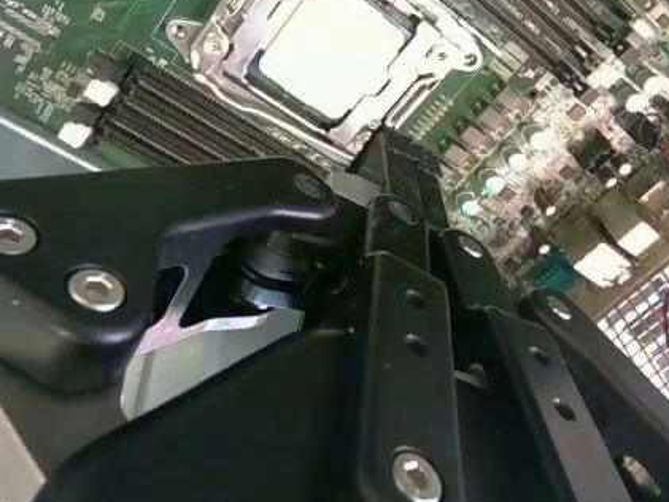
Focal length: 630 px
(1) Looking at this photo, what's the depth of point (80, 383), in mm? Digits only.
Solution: 73
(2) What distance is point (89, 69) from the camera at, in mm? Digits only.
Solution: 231
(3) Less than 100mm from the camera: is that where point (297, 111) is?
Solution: nope
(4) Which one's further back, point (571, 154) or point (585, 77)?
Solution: point (571, 154)
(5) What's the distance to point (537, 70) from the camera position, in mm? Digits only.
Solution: 245
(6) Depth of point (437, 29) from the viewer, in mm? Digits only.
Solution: 226
